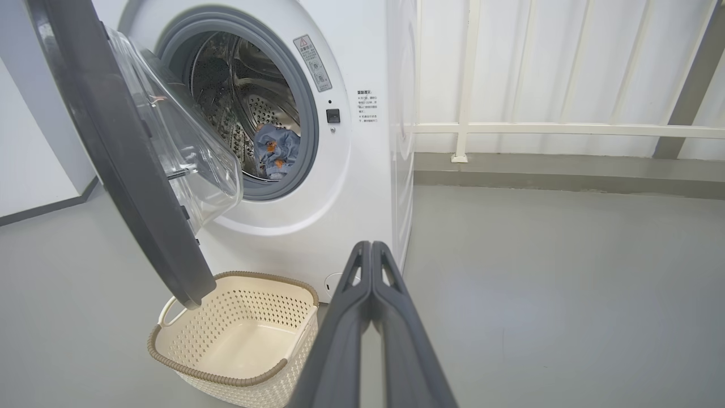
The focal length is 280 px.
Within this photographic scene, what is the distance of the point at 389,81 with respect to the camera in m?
0.392

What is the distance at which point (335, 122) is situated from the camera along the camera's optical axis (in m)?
0.451

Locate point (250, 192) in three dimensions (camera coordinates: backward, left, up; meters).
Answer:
(-0.571, 0.227, 0.018)

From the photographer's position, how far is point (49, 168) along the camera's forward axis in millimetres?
1324

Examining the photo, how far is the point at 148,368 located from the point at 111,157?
1.904ft

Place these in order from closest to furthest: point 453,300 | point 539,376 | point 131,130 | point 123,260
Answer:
point 131,130
point 539,376
point 453,300
point 123,260

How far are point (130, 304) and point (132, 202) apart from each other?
73.5cm

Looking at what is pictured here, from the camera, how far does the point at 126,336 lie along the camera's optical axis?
64.1 cm

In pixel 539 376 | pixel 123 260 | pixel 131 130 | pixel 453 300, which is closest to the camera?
pixel 131 130

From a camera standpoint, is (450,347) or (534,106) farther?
(534,106)

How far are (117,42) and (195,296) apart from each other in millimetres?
259

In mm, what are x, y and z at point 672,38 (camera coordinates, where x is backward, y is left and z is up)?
(-832, -989, 519)

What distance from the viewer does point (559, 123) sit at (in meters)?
1.030

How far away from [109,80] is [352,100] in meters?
0.277

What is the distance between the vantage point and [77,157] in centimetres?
145.7

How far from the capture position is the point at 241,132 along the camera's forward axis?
647mm

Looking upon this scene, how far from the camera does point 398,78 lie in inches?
17.83

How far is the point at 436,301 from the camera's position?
64.8 cm

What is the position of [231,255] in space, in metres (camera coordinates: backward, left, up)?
(-0.651, 0.303, -0.125)

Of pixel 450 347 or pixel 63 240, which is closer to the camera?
pixel 450 347

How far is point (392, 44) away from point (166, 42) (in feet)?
1.221

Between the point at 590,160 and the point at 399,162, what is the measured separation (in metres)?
1.005

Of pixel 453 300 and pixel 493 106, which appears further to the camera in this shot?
pixel 493 106
